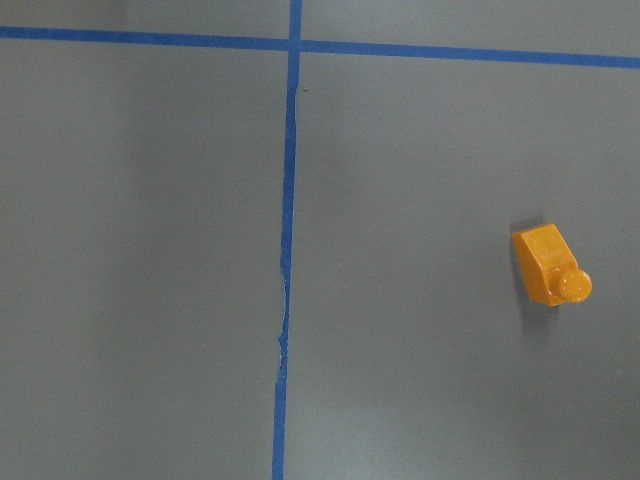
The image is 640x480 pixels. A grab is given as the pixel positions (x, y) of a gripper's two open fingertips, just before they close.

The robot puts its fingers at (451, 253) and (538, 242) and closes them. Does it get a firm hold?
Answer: No

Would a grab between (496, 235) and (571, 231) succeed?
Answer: Yes

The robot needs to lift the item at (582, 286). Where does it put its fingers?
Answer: [[521, 272], [580, 254]]

